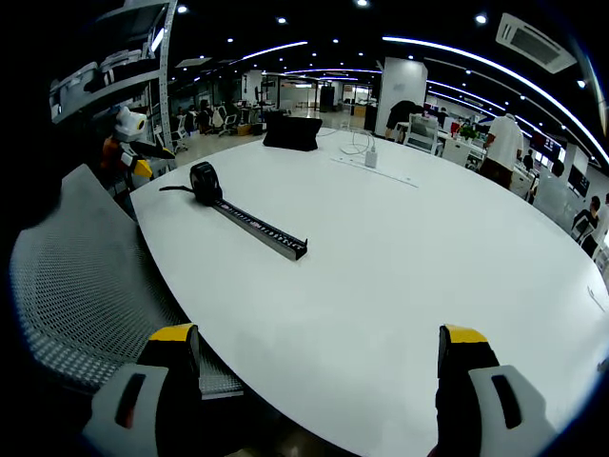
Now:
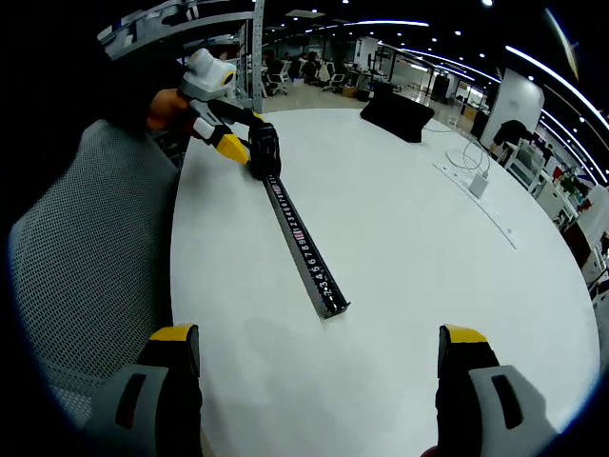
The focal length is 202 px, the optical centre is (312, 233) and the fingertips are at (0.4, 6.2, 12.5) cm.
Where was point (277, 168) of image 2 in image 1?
[219, 195]
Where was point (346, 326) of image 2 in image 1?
[313, 260]
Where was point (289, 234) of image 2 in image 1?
[248, 227]
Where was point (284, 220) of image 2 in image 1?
[239, 221]
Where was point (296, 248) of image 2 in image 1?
[257, 231]
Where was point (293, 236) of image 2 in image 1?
[251, 226]
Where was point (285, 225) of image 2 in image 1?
[242, 223]
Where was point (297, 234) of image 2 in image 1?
[253, 224]
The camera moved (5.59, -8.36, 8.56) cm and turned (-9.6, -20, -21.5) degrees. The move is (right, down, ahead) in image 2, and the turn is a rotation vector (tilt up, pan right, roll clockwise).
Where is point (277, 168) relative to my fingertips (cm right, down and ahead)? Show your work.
Same point in image 1: (219, 195)
Lens distortion: too large to triangulate
Estimated depth ≈ 31.9 cm
Right of the camera ≈ -5.9 cm
Down from the camera ≈ -10.7 cm
Offset = (right, down, depth) - fingertips = (-5.9, -10.7, 31.9) - (0.4, 6.2, 12.5) = (-6.3, -16.9, 19.4) cm
Would the fingertips close on that exact spot? no
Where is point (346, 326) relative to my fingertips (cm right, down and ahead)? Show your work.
Same point in image 1: (313, 260)
Lens distortion: too large to triangulate
Estimated depth ≈ 18.3 cm
Right of the camera ≈ 3.3 cm
Down from the camera ≈ 9.2 cm
Offset = (right, down, depth) - fingertips = (3.3, 9.2, 18.3) - (0.4, 6.2, 12.5) = (2.9, 3.0, 5.8) cm
Would the fingertips close on that exact spot? no
